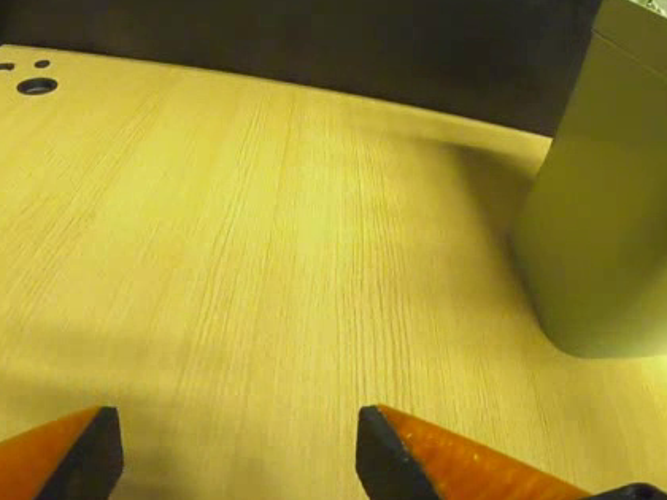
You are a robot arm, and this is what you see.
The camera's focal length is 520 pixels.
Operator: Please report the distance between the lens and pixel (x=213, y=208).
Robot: It's about 44.4 centimetres away.
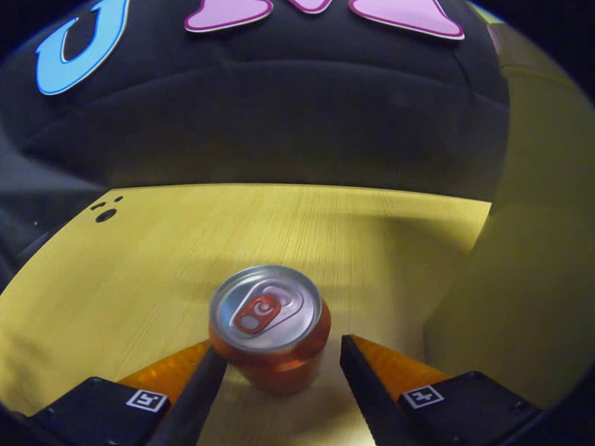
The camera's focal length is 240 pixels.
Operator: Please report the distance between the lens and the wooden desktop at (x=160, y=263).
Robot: It's about 27.9 centimetres away.
